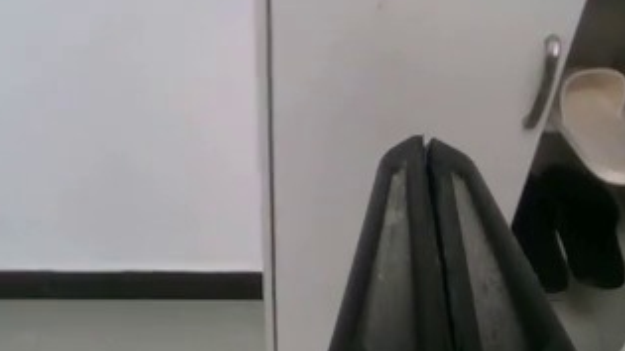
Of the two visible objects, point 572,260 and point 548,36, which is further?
point 572,260

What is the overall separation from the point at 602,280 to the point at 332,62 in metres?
0.442

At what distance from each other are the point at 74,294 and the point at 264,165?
0.636 meters

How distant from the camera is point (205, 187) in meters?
0.902

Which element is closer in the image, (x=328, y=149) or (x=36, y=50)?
(x=328, y=149)

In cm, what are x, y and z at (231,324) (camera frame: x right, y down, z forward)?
(-12.5, 23.2, 102.1)

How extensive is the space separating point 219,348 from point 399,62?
0.658m

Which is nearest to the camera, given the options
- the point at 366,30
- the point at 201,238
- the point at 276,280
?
the point at 366,30

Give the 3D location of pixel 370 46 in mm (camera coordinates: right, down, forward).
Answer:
(42, -92, 461)

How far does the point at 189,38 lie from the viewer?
75.2 cm

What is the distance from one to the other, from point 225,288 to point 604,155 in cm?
65.1

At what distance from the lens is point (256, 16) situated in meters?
0.439

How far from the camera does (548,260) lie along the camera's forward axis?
72.0cm

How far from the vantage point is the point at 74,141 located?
2.791 feet

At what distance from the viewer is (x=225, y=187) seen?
0.902 m

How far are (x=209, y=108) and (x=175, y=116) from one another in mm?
45

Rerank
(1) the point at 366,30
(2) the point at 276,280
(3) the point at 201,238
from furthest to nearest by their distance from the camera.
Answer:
(3) the point at 201,238 → (2) the point at 276,280 → (1) the point at 366,30

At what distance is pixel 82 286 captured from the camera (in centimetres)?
102.8

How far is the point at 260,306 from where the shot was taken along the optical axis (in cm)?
104.2

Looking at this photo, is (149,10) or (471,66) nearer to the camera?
(471,66)

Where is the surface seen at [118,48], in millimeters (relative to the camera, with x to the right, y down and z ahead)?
(-219, -145, 762)

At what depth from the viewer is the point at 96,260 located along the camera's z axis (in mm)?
998

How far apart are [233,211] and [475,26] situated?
55.2cm
